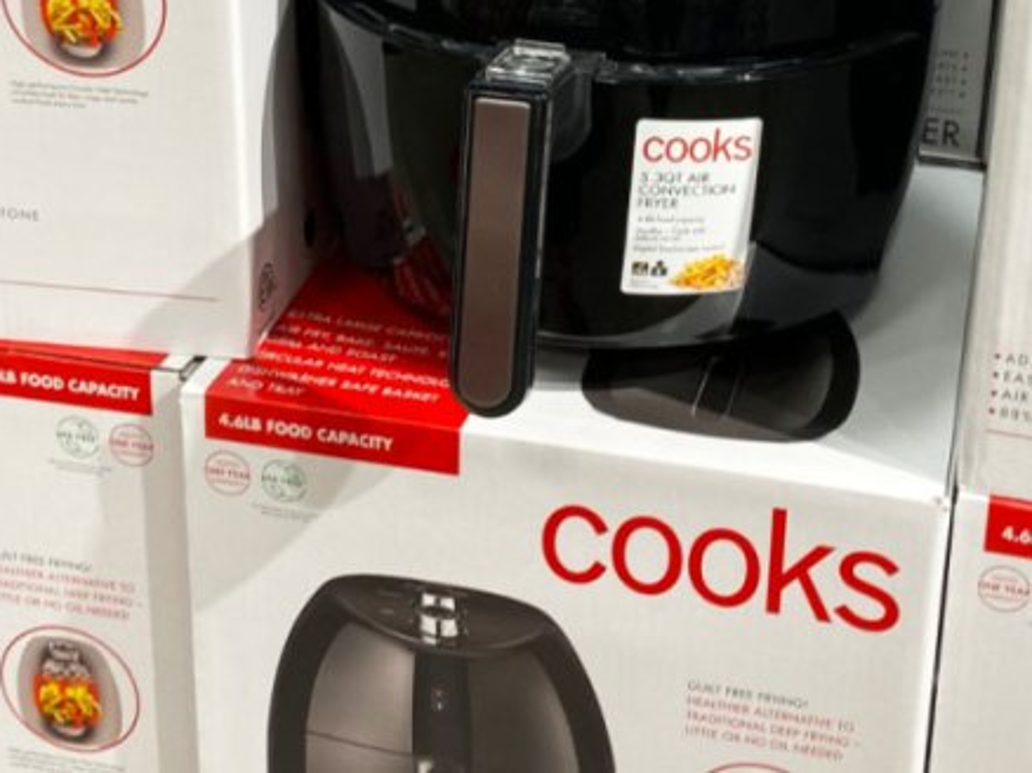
The distance from the camera to the air fryer basket handle @ (510, 215) comes out to 98.4 cm.
The straight-line distance between the product hang tag @ (691, 206) and the air fryer basket handle @ (510, 215) is 11.9 cm.
From the viewpoint of this photo, the product hang tag @ (691, 206) is 107.9 cm away.
The segment joining the spot at (995, 361) and the spot at (100, 531) has a length of 43.2 cm.
The z-distance from the camera to the spot at (100, 531) is 116.4 cm.
